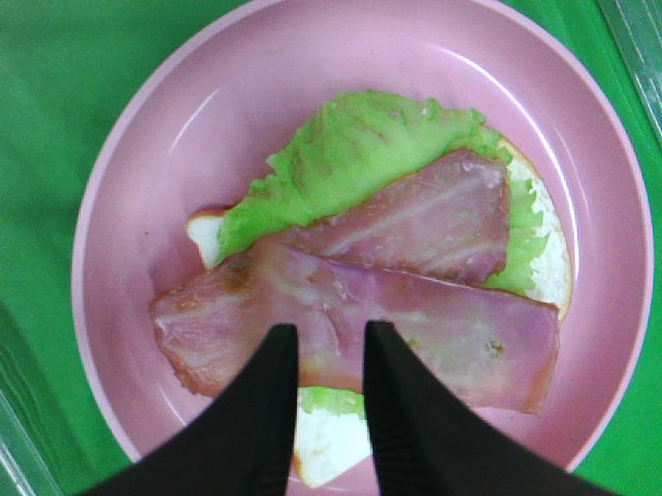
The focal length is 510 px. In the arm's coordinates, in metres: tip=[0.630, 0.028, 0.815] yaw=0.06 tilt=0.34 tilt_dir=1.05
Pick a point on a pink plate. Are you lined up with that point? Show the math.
Pink plate: pixel (231, 95)
Going straight down, the gripper lands at: (295, 305)
Gap right in the image ≈ -0.021 m
Gap up in the image ≈ 0.072 m
Image right, in the arm's axes = (cos(yaw), sin(yaw)) = (cos(0.06), sin(0.06)) = (0.998, 0.060)
Image up, in the arm's axes = (-sin(yaw), cos(yaw)) = (-0.060, 0.998)
Move = gap right × image right + gap up × image up = -0.021 × (0.998, 0.060) + 0.072 × (-0.060, 0.998) = (-0.025, 0.071) m
Target = tip + move = (0.630, 0.028) + (-0.025, 0.071) = (0.605, 0.099) m
Distance to move = √((-0.025)² + 0.071²) = 0.075 m
Lined up (within 0.02 m)? 0.075 ≥ 0.02, so no
